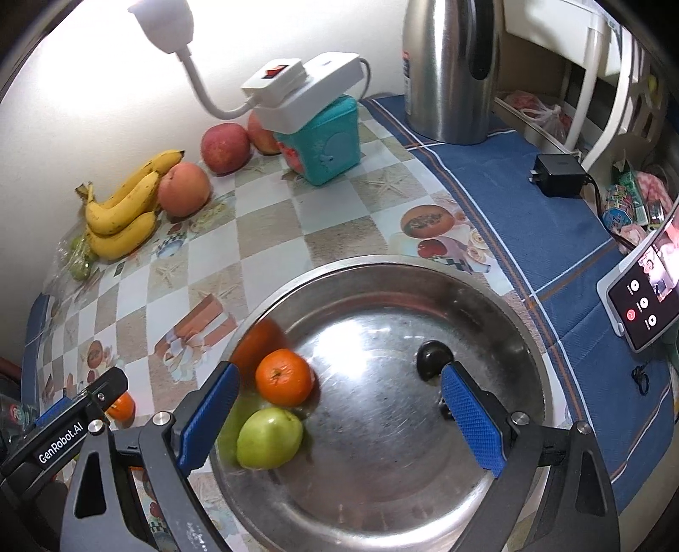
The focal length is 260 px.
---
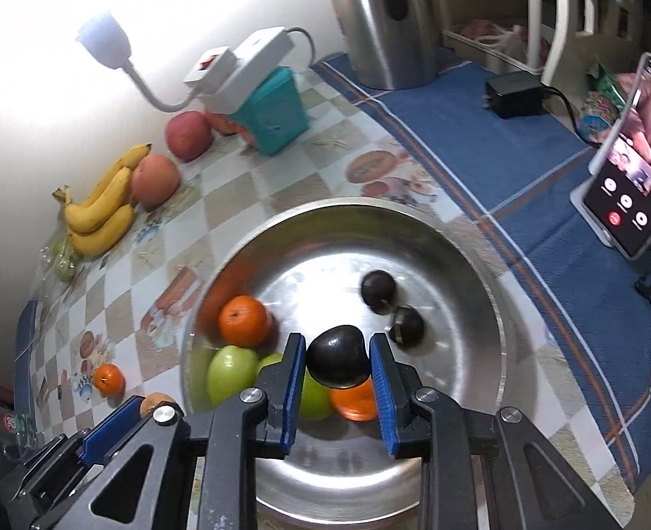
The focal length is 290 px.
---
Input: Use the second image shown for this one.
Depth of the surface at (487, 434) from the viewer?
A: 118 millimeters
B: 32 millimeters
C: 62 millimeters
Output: C
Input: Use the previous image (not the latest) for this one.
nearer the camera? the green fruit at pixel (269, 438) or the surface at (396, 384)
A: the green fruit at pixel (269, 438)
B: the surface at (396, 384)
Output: A
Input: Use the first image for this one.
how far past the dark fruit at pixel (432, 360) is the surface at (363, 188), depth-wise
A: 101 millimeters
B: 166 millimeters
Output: A
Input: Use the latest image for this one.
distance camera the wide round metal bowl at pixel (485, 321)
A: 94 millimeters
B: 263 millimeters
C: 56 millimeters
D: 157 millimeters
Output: D
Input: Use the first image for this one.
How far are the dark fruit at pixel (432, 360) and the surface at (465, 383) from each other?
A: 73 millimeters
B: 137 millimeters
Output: A
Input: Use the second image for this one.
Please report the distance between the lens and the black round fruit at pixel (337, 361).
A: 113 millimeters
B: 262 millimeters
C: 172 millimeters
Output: A
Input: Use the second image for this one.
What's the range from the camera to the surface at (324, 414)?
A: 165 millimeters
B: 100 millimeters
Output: A
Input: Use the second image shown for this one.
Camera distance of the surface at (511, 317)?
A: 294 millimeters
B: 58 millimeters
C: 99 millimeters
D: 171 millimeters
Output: D
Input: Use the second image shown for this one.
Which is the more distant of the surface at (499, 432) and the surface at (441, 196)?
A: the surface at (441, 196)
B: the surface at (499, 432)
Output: A
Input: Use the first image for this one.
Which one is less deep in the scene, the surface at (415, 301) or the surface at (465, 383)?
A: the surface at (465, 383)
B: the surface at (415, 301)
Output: A
